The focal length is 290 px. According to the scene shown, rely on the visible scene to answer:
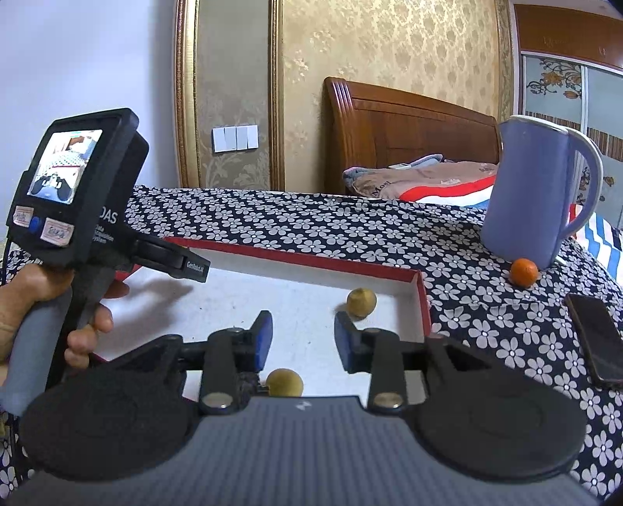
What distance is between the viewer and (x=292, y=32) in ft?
3.184

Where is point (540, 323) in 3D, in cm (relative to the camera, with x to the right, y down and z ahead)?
(26.7, 8.6, 23.6)

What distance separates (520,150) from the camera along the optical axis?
1.101 feet

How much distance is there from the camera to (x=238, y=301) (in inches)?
11.66

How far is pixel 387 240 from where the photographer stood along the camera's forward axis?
439 mm

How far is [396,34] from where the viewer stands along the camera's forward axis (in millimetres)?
1214

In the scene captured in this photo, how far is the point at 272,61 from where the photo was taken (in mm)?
943

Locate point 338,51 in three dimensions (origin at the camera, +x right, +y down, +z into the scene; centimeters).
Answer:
(16.3, -89.6, 110.9)

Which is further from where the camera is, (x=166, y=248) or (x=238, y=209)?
(x=238, y=209)

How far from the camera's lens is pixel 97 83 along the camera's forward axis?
70.9cm

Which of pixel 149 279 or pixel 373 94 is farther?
pixel 373 94

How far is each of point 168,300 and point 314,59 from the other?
1185mm

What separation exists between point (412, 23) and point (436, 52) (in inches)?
10.87

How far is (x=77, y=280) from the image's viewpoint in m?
0.142

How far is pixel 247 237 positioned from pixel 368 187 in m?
0.742

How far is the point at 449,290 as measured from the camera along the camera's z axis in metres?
0.315

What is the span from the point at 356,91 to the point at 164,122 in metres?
0.835

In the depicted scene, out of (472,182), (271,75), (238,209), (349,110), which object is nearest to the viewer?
(238,209)

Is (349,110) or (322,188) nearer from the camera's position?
(349,110)

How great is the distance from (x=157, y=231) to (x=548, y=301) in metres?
0.625

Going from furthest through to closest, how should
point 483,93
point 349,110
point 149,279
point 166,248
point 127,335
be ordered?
point 483,93 → point 349,110 → point 149,279 → point 127,335 → point 166,248

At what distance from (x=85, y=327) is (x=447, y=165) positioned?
5.268 feet

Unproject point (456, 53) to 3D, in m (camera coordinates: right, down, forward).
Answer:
(1.066, -1.350, 1.480)
